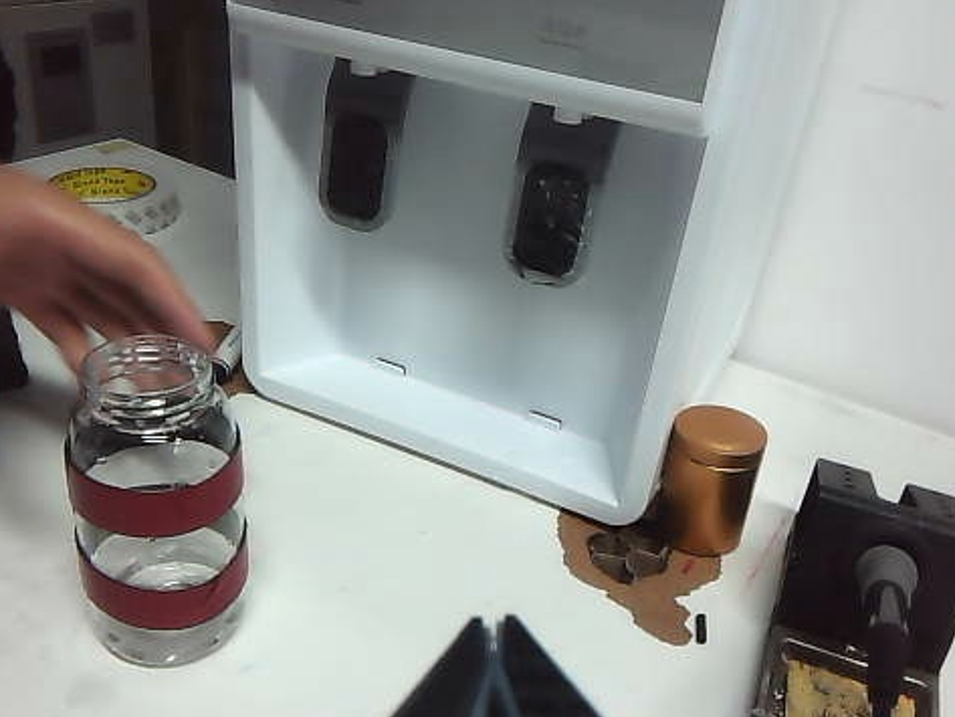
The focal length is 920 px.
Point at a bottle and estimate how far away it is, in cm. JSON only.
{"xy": [152, 447], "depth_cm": 32.7}
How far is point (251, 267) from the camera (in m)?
0.496
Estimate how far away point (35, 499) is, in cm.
45.3
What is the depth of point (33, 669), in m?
0.367
